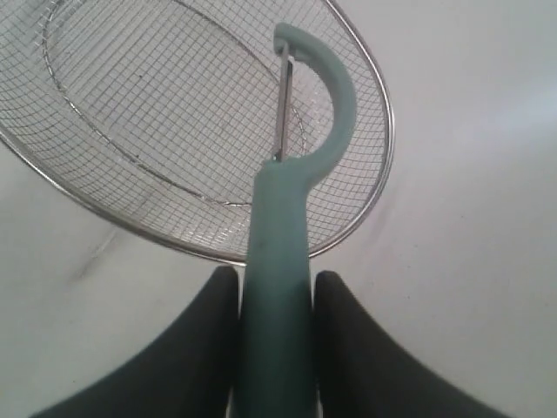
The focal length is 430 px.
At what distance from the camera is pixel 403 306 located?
356mm

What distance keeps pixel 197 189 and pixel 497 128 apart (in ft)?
0.95

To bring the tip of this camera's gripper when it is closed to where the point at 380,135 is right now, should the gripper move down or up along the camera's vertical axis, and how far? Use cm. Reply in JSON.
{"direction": "up", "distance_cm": 7.4}

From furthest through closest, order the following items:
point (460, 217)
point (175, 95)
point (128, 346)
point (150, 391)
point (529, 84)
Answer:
point (529, 84), point (460, 217), point (175, 95), point (128, 346), point (150, 391)

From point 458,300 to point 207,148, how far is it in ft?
0.81

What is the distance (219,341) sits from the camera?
8.3cm

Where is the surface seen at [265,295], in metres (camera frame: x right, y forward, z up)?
(-0.003, 0.101, -0.024)

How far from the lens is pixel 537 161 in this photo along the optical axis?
42.0 centimetres

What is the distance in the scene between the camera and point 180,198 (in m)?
0.32

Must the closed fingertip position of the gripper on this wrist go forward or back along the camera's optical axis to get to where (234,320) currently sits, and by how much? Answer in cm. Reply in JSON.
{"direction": "back", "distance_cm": 2.4}

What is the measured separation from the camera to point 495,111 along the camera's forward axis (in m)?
0.42

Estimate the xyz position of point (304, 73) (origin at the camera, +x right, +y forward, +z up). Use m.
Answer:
(0.023, 0.369, 0.101)

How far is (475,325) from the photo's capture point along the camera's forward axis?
1.213 feet

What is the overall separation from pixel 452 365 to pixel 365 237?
0.13 metres

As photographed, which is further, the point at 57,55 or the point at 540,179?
the point at 540,179

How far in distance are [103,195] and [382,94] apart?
216 mm

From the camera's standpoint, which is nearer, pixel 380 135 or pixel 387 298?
pixel 380 135

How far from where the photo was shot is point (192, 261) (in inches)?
12.57

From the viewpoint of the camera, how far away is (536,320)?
0.39 m

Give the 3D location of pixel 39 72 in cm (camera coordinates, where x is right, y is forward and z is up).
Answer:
(-16.9, 30.7, 8.4)

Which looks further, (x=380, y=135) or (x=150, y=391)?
(x=380, y=135)

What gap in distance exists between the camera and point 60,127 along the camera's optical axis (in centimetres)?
30.8

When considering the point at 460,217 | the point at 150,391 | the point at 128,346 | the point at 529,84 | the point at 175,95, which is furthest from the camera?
the point at 529,84

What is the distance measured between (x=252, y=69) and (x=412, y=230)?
19.3 cm

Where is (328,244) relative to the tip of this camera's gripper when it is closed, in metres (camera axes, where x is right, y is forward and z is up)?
(0.032, 0.162, -0.001)

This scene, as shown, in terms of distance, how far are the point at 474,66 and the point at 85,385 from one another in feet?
1.41

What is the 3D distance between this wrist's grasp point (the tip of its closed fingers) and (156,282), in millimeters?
212
